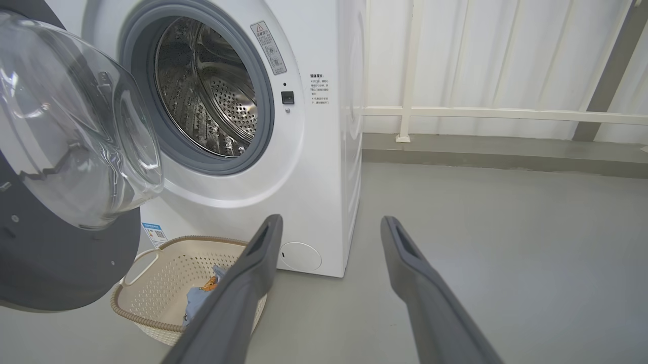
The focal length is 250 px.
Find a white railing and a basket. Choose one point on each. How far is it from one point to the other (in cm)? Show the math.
White railing: pixel (481, 114), depth ~ 113.5 cm
Basket: pixel (152, 283), depth ~ 56.9 cm
Difference in the image plane ~ 124.5 cm
Depth difference = 113.5 - 56.9 = 56.6 cm
Total distance = sqrt(difference in the image plane**2 + depth difference**2) = sqrt(124.5**2 + 56.6**2) = 136.8 cm
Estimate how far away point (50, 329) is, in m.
0.56
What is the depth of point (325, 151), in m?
0.45
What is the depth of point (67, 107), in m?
0.28
